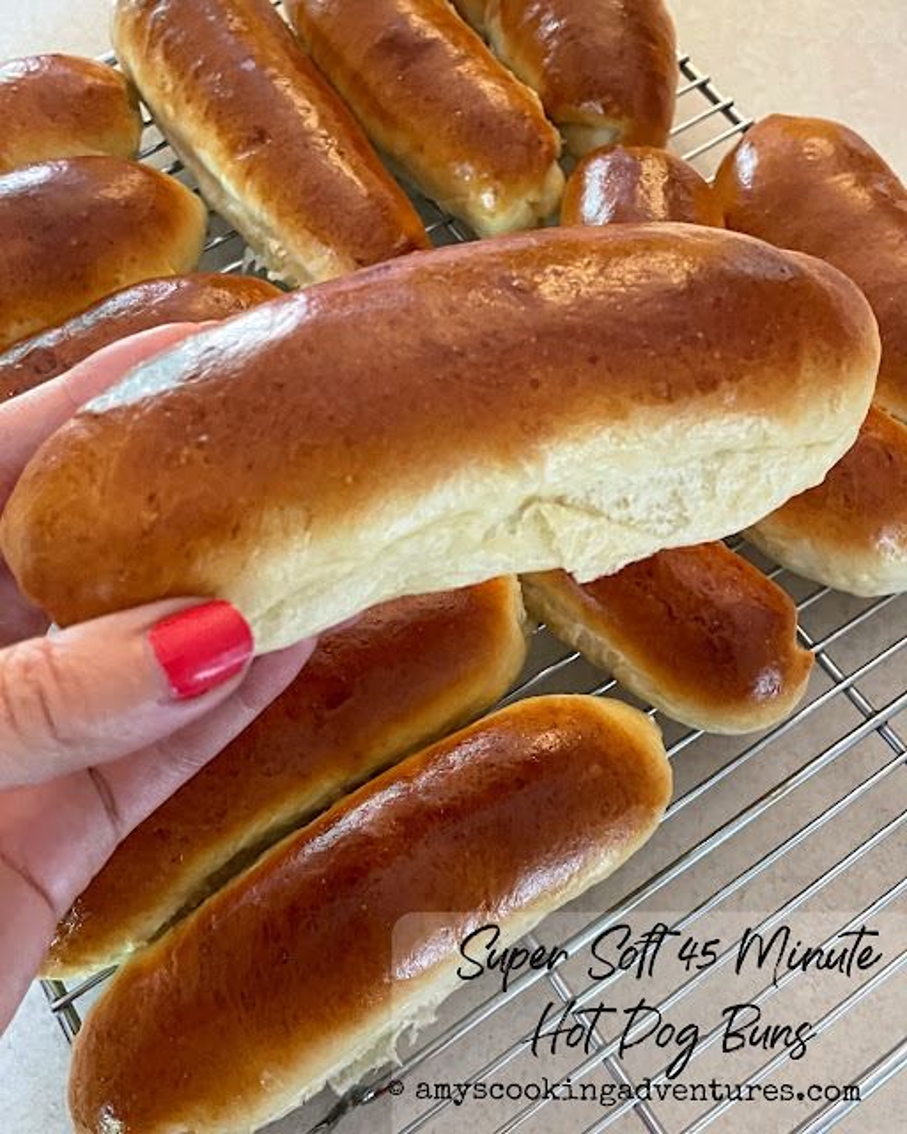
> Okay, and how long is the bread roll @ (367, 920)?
5.4 inches.
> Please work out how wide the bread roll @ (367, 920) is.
1.7 inches.
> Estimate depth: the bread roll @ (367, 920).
13.6 inches.
